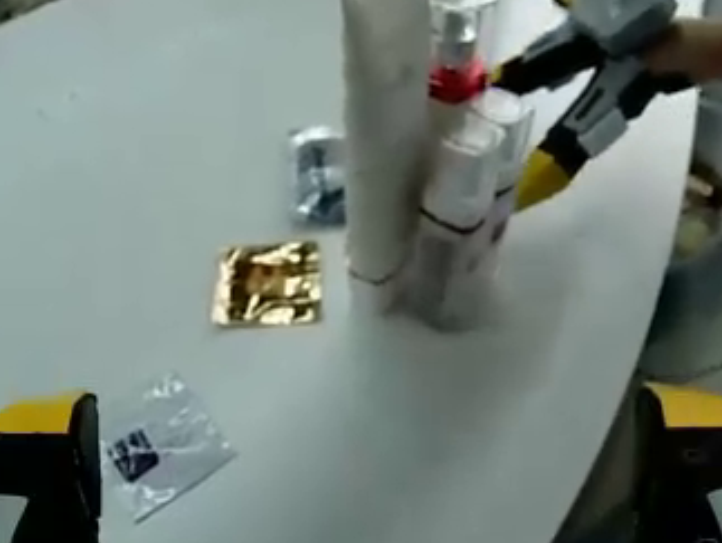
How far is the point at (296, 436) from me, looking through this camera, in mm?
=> 224 mm
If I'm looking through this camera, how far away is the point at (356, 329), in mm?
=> 266 mm
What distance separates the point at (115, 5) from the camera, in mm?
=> 681 mm
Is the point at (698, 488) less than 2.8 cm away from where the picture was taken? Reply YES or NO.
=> NO
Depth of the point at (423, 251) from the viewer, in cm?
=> 22.8 cm
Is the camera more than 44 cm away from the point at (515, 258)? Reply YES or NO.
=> NO
